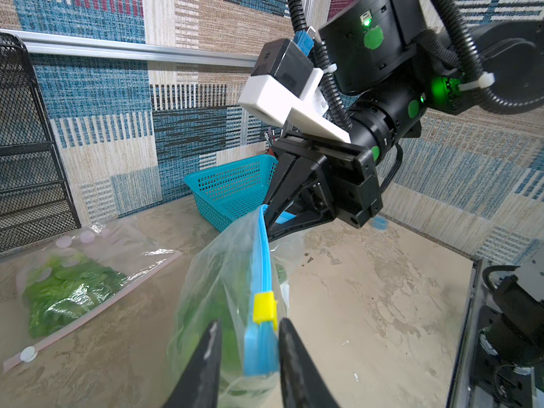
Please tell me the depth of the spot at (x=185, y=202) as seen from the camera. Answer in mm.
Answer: 673 millimeters
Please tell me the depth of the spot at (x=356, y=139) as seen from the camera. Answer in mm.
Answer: 204 millimeters
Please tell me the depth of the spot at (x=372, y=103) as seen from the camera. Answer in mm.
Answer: 218 millimeters
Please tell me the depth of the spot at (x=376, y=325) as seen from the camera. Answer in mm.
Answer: 462 millimeters
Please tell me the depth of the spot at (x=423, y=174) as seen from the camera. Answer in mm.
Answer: 724 millimeters
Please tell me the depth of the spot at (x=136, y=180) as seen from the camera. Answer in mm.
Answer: 610 millimeters
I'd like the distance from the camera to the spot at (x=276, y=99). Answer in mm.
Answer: 148 millimeters
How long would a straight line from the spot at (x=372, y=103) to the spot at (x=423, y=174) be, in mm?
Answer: 618 millimeters
